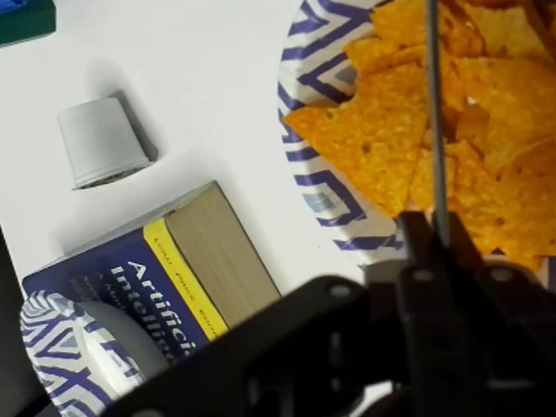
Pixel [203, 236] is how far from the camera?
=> About 33.4 centimeters
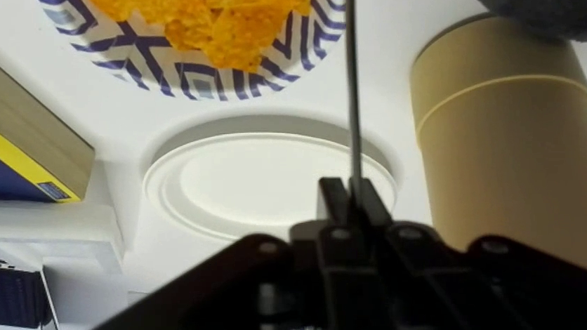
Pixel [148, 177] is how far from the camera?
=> About 42.4 centimeters
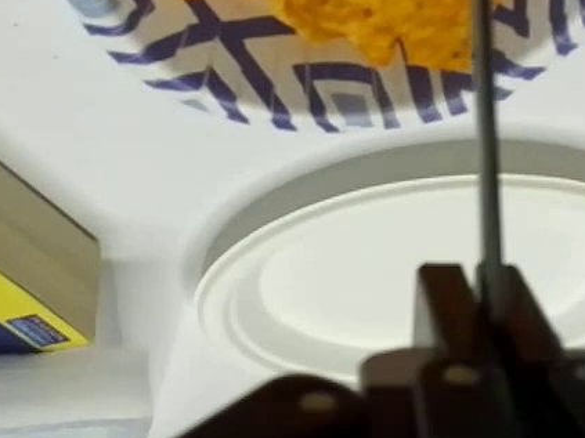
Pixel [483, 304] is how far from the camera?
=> About 15.3 centimeters
